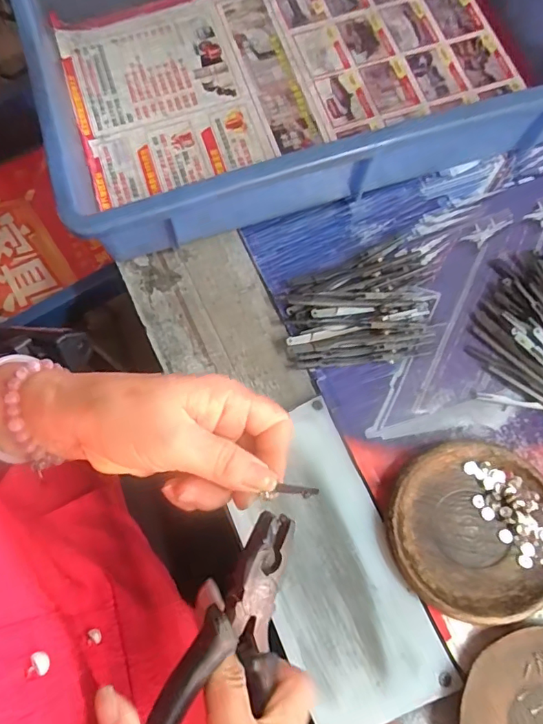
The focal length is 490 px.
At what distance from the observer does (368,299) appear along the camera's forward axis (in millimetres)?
373

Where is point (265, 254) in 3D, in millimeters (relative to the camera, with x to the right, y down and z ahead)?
(-8, -86, 400)

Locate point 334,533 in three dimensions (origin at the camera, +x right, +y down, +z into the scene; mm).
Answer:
(40, 115, 328)

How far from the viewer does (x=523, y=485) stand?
0.34 m

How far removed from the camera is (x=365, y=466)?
0.35 m

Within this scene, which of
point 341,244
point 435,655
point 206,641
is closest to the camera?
point 206,641

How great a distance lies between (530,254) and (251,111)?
262 millimetres

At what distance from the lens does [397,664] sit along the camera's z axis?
31.2 cm

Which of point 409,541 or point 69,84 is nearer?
point 409,541

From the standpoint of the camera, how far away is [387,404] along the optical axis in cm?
36.9

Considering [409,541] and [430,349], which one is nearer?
[409,541]

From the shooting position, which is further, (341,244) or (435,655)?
(341,244)

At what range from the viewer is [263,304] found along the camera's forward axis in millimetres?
388

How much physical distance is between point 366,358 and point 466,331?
8.1 cm

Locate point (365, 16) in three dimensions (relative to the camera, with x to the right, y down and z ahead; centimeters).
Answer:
(8.5, -32.4, 47.3)

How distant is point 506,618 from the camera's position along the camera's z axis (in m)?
0.32

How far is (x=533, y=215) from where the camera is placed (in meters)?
0.42

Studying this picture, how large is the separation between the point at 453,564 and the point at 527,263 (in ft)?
0.78

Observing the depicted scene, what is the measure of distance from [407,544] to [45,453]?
237 millimetres

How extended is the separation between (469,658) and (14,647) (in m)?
0.27

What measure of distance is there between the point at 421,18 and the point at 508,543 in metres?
0.46

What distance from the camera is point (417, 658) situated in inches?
12.32

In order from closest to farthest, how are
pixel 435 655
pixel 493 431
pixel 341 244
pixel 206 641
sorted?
pixel 206 641 → pixel 435 655 → pixel 493 431 → pixel 341 244
